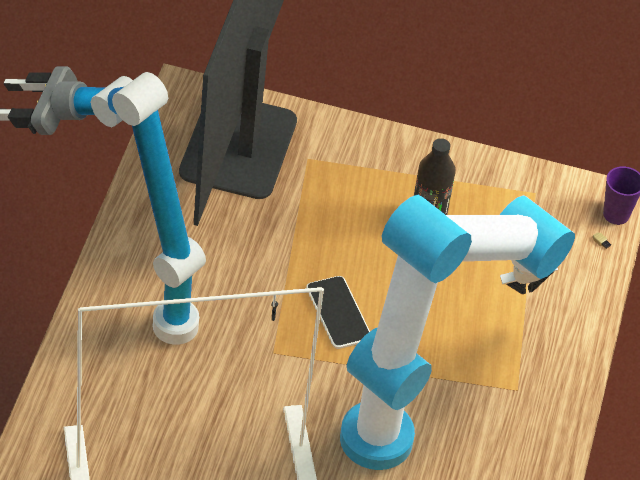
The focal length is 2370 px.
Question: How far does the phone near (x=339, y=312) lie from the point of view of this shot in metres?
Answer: 4.00

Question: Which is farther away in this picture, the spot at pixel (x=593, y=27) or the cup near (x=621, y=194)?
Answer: spot at pixel (x=593, y=27)

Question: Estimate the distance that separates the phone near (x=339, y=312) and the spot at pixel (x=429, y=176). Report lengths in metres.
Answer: 0.28

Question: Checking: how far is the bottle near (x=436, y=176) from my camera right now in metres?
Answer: 4.02

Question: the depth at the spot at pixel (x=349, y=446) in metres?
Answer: 3.80

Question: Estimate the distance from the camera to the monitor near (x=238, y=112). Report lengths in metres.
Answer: 4.09

